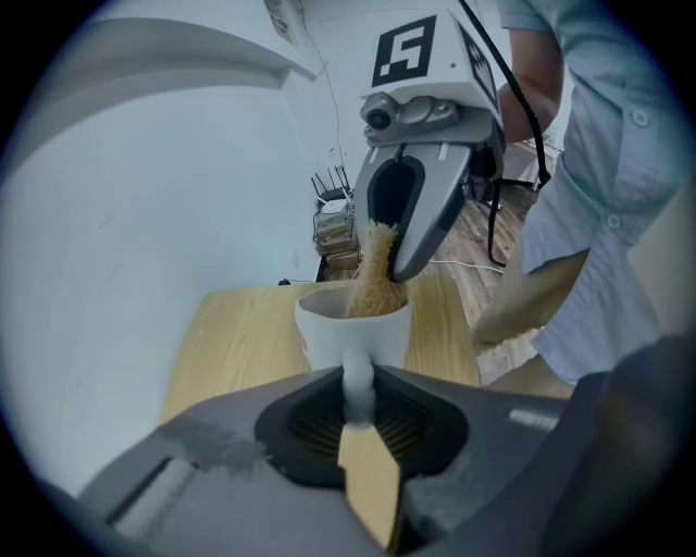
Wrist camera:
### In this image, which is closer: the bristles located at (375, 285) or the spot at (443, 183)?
That's the spot at (443, 183).

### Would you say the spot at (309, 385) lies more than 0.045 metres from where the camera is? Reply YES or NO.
YES

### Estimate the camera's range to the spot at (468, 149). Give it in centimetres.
It's about 6.8 centimetres away.

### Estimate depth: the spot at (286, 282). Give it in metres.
The spot at (286, 282) sits about 0.843 metres away.

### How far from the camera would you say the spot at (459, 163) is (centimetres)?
I'd say 7.3 centimetres.

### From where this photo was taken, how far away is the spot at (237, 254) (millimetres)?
Somewhere near 539 millimetres.

